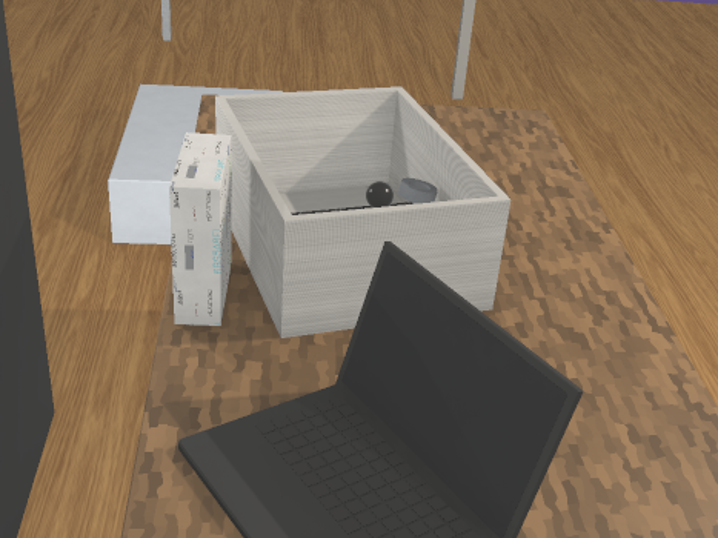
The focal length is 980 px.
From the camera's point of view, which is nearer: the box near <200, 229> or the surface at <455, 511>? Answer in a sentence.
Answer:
Of the box near <200, 229> and the surface at <455, 511>, the lower depth value goes to the surface at <455, 511>.
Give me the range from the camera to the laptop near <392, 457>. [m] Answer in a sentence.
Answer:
Measured from the camera, the laptop near <392, 457> is 1.06 m away.
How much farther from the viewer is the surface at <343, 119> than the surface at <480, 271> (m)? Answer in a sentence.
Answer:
The distance from the camera to the surface at <343, 119> exceeds that to the surface at <480, 271> by 0.26 m.
